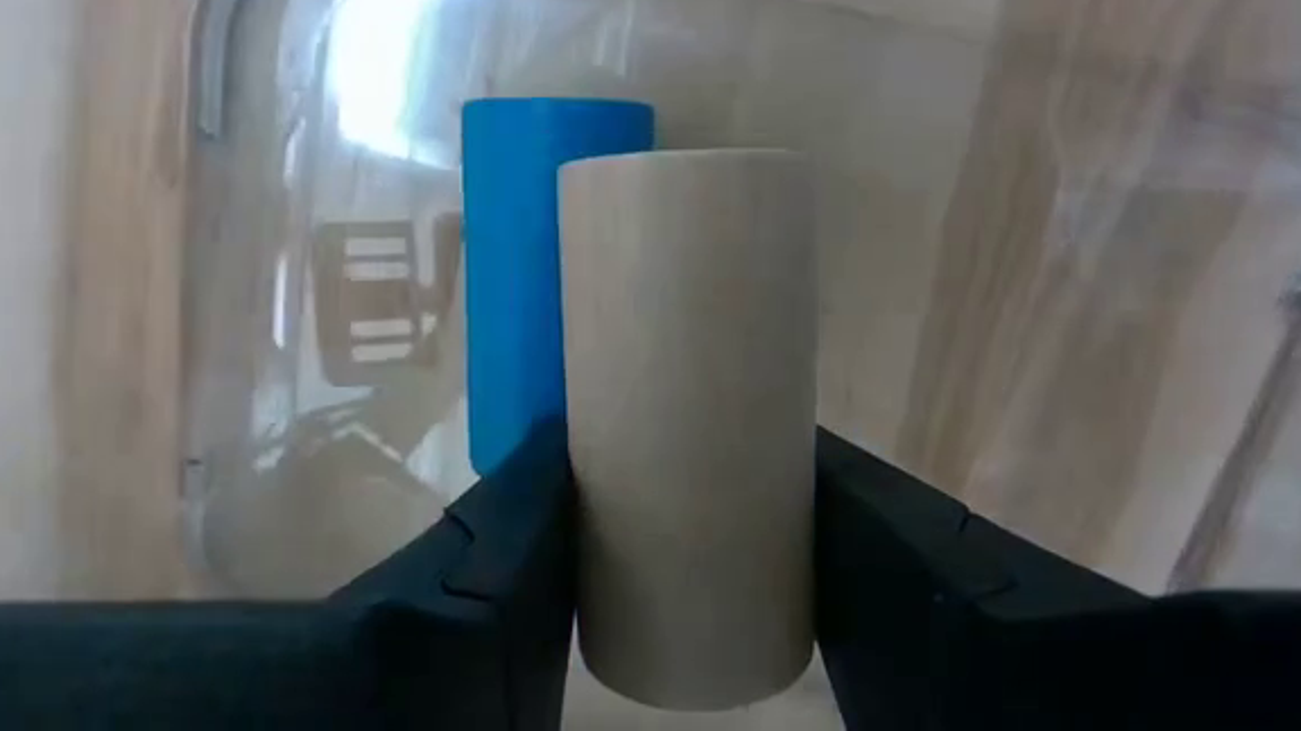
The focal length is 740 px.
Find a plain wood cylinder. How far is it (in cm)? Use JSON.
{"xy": [686, 222], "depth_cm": 7.4}
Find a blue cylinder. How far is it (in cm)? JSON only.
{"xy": [526, 134], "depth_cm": 10.6}
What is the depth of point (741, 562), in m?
0.079
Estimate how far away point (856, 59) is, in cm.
14.3
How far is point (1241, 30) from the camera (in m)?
0.152
